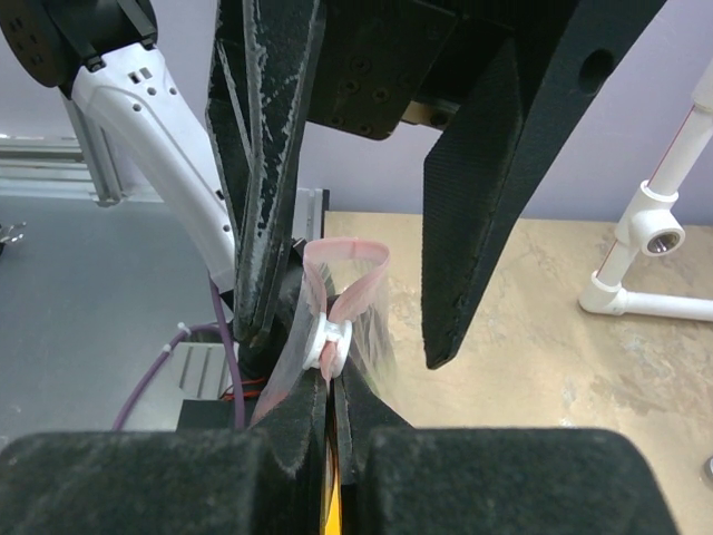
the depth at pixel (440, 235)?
About 13.3 cm.

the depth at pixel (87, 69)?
About 33.7 cm.

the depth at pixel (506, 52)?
About 11.9 cm.

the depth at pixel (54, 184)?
About 67.9 cm.

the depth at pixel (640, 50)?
About 58.2 cm.

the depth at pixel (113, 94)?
About 34.5 cm.

